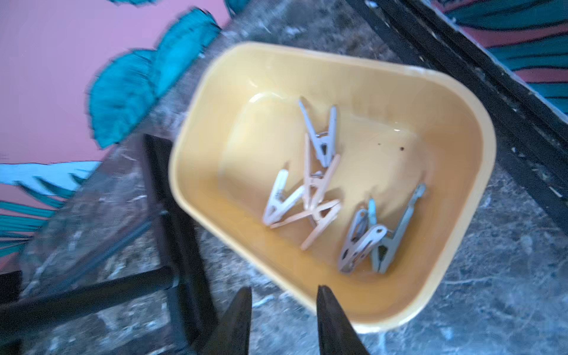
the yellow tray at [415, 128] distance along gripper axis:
108 millimeters
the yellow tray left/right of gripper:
Right
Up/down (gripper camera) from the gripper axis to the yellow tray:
Up
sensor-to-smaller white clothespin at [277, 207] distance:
213 millimeters
